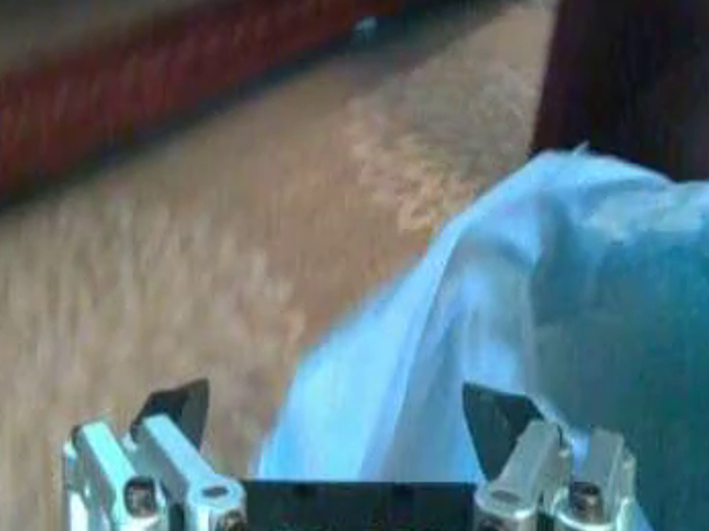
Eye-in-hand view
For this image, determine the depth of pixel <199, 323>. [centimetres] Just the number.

66.3

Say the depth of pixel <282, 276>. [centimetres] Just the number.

72.1

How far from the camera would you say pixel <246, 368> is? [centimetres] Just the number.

63.0

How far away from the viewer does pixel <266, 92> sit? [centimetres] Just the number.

97.6

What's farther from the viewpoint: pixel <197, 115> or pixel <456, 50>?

pixel <456, 50>

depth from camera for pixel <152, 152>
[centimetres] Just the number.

84.6

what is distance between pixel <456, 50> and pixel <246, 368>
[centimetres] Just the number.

66.6

